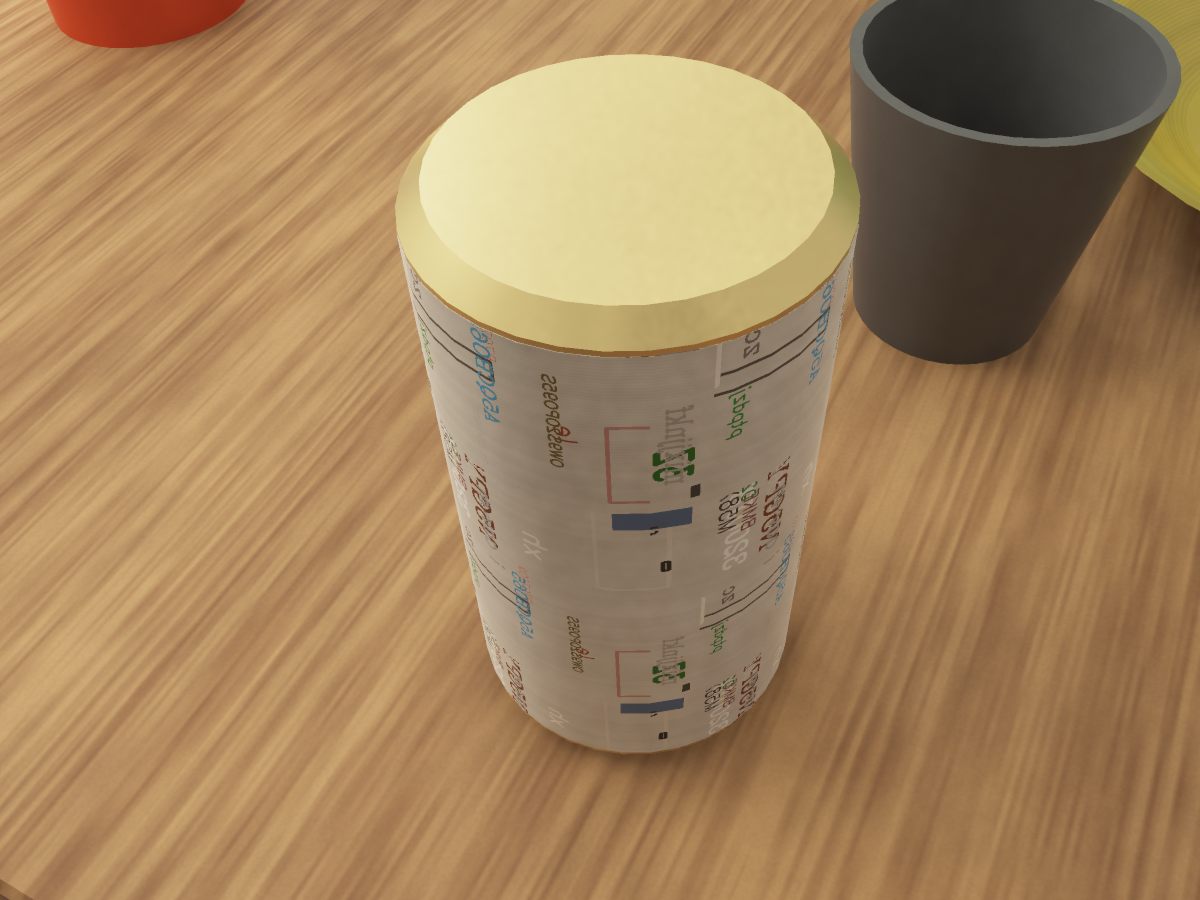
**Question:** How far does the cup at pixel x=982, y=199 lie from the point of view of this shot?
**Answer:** about 24.9 centimeters

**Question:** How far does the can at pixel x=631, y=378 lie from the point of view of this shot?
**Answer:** about 14.3 centimeters

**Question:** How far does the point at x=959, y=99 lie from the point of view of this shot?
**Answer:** about 29.9 centimeters

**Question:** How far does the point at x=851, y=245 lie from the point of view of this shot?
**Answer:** about 15.2 centimeters

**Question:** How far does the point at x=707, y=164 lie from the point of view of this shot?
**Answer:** about 15.7 centimeters

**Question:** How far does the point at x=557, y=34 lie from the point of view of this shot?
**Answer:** about 41.4 centimeters

